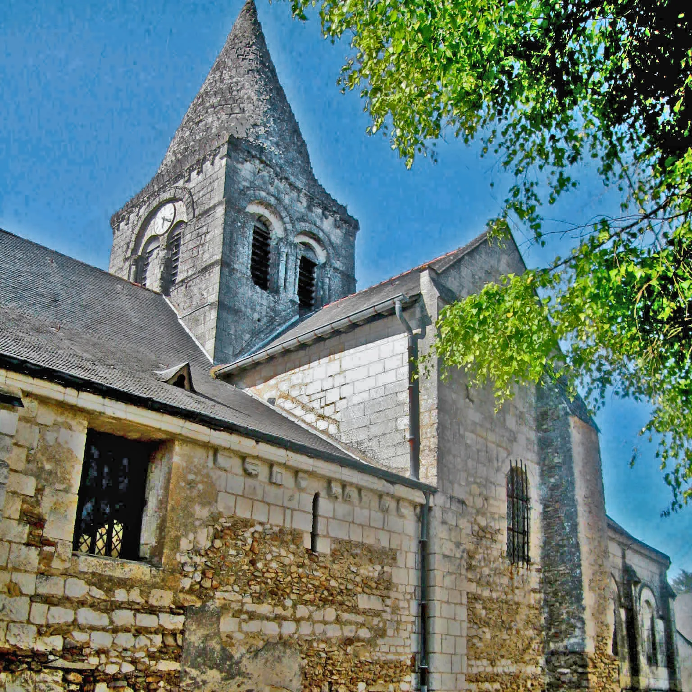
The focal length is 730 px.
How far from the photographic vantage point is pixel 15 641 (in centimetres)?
552

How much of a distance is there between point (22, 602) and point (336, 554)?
11.5 feet

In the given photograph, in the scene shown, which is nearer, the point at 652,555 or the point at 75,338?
the point at 75,338

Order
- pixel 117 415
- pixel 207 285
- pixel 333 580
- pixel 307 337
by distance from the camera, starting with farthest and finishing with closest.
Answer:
1. pixel 207 285
2. pixel 307 337
3. pixel 333 580
4. pixel 117 415

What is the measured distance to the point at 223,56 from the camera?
17984 millimetres

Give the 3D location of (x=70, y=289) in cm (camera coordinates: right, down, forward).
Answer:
(-416, -85, 1105)

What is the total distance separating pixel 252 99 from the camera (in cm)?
1686

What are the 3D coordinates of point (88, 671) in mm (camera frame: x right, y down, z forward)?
(-2066, 2611, 5875)

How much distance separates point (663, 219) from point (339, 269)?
1052 cm

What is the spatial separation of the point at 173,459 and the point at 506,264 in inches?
308

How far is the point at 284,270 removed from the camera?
15.4m

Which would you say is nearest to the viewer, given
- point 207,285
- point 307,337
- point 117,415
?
point 117,415

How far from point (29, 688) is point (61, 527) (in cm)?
121

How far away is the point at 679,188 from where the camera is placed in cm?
636

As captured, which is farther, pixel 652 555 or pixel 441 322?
pixel 652 555

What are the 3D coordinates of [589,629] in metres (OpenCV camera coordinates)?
(3.52, 4.10, 10.58)

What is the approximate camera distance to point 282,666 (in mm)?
7254

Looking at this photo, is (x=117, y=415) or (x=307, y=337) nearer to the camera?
(x=117, y=415)

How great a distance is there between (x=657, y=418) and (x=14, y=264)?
344 inches

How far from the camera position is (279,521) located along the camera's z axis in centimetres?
770

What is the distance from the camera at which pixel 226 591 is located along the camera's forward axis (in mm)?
7000

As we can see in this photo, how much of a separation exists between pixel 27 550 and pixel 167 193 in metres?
11.6

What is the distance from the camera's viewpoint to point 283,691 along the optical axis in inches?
283
